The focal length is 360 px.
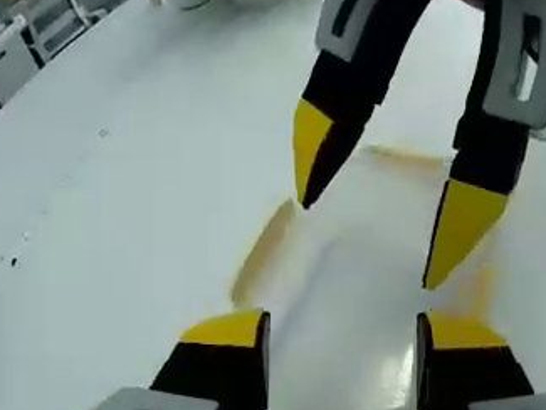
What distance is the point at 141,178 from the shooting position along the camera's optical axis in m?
0.366

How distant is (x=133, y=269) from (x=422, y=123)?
0.968 feet

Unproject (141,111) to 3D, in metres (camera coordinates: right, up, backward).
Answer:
(-0.182, 0.118, -0.451)

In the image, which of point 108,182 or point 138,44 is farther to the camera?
point 138,44

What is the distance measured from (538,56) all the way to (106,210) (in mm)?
381

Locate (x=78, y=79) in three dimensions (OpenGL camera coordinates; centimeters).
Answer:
(-41.1, 22.9, -61.8)

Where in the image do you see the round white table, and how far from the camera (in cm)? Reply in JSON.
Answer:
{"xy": [99, 220], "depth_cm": 34.7}

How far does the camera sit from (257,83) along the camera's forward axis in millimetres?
413

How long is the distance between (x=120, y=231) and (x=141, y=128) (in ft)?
0.507

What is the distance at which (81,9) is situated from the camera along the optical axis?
2.416 meters

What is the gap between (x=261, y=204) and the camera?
30.1 centimetres

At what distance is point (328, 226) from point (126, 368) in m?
0.199

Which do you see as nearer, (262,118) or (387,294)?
(387,294)

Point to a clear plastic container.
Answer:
[355,296]

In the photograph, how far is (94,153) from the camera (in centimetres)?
42.7

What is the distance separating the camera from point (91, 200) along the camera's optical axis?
1.216 ft

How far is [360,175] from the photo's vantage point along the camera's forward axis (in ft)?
0.949

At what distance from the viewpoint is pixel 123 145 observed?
415 millimetres

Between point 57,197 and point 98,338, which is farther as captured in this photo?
point 57,197
